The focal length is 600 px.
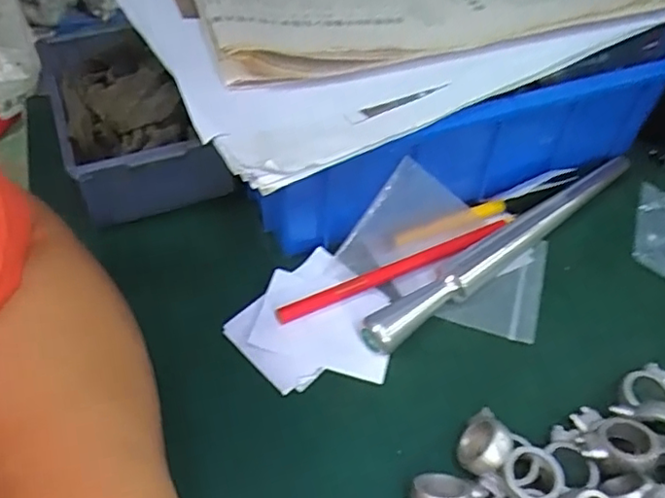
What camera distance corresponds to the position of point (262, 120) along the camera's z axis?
1.007ft

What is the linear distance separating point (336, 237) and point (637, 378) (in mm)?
176

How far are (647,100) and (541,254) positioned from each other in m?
0.12

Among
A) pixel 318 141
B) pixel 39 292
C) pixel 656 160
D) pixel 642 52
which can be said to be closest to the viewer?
pixel 39 292

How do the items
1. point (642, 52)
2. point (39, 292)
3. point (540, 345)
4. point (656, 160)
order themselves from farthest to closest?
1. point (656, 160)
2. point (642, 52)
3. point (540, 345)
4. point (39, 292)

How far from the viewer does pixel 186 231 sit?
37.6 centimetres

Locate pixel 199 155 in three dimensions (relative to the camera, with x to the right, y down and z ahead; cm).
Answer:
(-7.7, -5.5, 34.9)

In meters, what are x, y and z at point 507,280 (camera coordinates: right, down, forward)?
(0.104, 0.019, 0.356)

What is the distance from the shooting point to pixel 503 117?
0.34 m

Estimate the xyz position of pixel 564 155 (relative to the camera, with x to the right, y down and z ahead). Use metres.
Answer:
(0.152, -0.062, 0.393)

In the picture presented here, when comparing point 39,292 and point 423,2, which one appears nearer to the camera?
point 39,292

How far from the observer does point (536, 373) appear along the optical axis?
1.043 ft

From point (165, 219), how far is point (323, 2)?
16.3cm

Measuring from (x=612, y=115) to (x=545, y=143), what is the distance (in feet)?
0.16

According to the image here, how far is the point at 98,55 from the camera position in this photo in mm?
427

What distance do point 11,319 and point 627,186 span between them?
37.5 cm

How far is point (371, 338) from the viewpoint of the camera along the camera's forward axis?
31.3cm

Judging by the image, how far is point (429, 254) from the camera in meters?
0.36

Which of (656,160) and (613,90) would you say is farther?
(656,160)

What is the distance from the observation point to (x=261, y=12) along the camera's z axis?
32.8 centimetres

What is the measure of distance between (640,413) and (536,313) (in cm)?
7.6

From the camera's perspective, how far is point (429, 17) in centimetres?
34.9
